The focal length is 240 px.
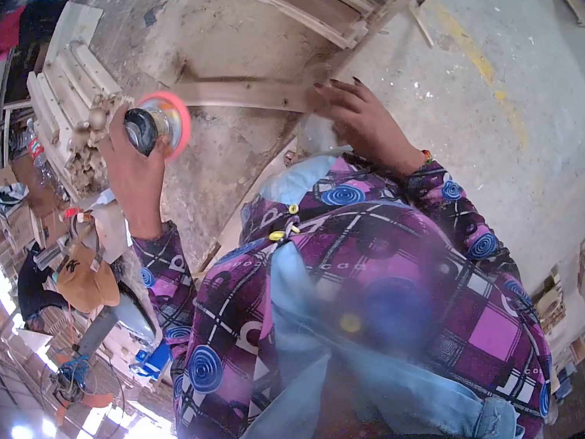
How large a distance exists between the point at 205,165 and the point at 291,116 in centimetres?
18.9

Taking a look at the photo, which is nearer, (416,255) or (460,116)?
(416,255)

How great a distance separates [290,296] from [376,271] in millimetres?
60

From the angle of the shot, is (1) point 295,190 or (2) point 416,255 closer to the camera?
(2) point 416,255

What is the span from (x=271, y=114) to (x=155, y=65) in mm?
277

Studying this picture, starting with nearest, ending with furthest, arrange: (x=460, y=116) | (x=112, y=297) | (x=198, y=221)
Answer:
(x=198, y=221) < (x=112, y=297) < (x=460, y=116)

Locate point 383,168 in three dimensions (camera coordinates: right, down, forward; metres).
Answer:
(0.124, -0.070, 0.303)

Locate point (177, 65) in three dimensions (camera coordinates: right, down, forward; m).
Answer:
(-0.216, -0.289, 0.340)

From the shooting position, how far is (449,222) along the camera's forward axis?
272mm

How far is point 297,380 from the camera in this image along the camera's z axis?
4.80 inches

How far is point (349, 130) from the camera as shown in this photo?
294 millimetres

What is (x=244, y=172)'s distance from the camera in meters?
0.42

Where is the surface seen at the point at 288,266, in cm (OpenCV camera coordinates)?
(-0.3, 3.4, 16.8)

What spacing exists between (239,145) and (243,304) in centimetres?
31.1

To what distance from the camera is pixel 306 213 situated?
0.920 ft

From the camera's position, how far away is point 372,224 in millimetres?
168

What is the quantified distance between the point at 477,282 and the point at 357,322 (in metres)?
0.09

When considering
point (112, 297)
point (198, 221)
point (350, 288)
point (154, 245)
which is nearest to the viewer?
point (350, 288)

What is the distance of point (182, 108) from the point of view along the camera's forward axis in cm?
30.4

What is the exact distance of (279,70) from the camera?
32.2 cm

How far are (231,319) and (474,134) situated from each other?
4.806 ft

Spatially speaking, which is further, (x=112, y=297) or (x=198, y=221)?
(x=112, y=297)

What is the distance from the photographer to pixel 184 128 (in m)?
0.31
